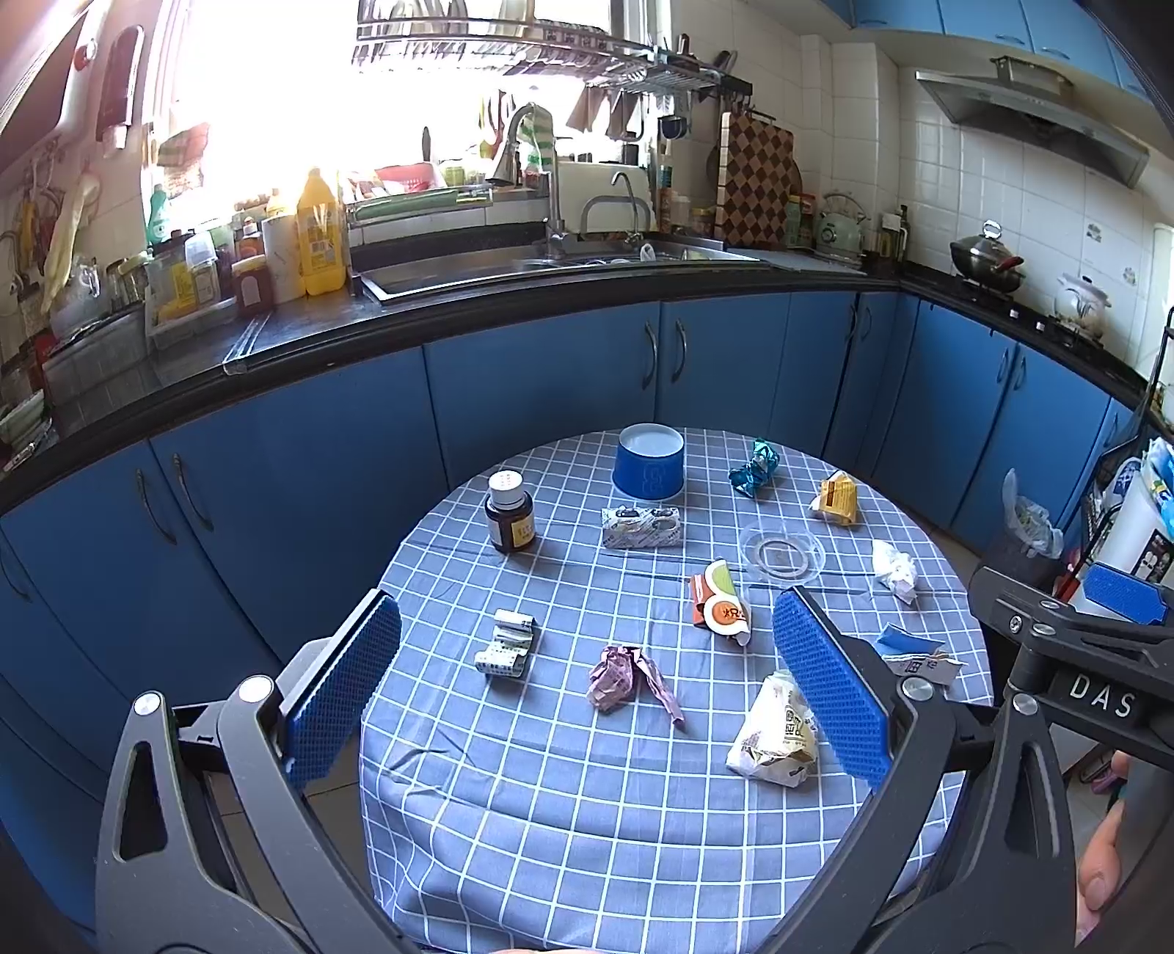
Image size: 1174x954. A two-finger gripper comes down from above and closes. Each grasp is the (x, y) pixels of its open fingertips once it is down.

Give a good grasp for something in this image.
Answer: [[475, 627], [555, 638]]

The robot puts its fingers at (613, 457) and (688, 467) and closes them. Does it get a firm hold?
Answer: Yes

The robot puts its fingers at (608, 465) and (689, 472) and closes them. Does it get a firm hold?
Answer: Yes

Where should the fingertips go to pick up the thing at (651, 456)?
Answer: [[608, 461], [689, 468]]

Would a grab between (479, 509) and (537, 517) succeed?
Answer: Yes

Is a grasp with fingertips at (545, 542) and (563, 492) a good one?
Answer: No

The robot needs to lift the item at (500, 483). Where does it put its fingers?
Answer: [[464, 512], [555, 509]]

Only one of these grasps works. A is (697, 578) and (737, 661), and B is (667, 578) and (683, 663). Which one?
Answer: A

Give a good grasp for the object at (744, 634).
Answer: [[664, 620], [755, 614]]

